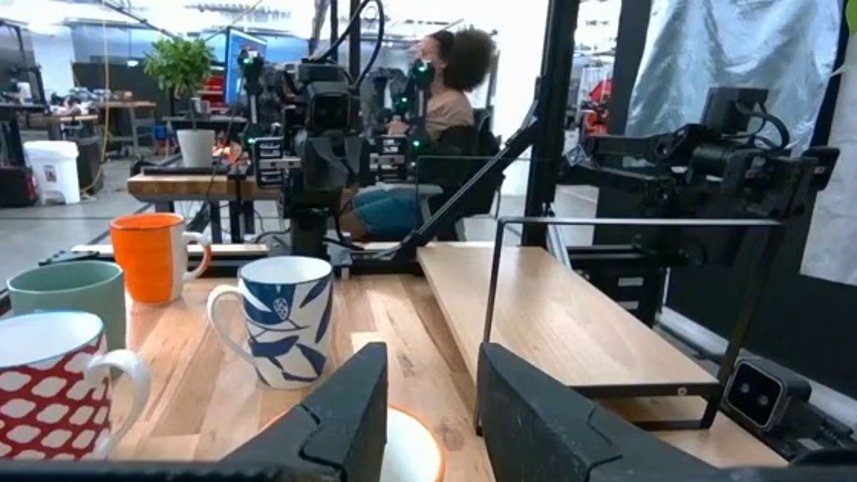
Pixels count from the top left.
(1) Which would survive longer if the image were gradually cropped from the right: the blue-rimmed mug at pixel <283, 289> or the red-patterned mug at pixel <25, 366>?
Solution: The red-patterned mug
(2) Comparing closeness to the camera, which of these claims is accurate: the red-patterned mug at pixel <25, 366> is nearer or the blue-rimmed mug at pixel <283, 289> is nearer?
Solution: The red-patterned mug is nearer
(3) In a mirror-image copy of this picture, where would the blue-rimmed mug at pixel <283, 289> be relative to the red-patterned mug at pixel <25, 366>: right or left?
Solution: Left
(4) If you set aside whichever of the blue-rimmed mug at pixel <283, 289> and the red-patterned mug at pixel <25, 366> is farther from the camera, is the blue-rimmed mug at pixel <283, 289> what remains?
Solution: No
